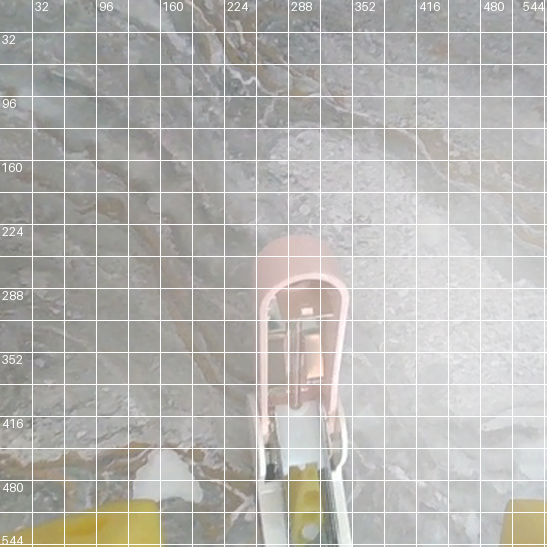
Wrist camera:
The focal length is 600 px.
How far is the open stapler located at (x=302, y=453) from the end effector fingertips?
8.5 centimeters
